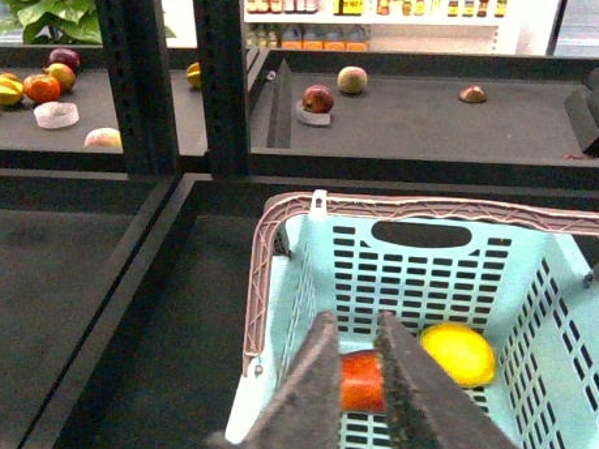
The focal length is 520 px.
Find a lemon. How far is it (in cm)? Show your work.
Position in the image: (462, 353)
Edge pixels: (434, 325), (490, 380)
Size in pixels = √((490 - 434)² + (380 - 325)²) = 78 px
Actual size ≈ 8.1 cm
Depth = focal length · actual size / size in pixels = 520 · 8.1 / 78 = 54.0 cm
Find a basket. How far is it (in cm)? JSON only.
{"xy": [572, 396], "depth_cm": 43.3}
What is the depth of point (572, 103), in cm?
136.7
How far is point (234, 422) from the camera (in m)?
0.345
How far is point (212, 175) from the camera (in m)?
0.915
